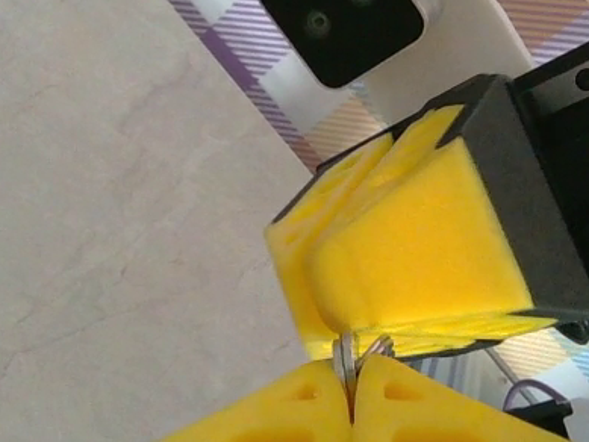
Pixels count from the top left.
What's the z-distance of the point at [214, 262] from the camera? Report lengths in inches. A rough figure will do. 19
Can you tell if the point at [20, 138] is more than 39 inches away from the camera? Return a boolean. False
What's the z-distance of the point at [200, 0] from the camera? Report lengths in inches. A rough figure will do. 29
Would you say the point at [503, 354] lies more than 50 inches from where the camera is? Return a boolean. False
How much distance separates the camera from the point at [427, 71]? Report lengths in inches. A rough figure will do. 7
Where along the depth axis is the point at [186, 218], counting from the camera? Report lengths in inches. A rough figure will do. 19
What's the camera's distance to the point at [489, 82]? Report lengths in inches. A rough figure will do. 5
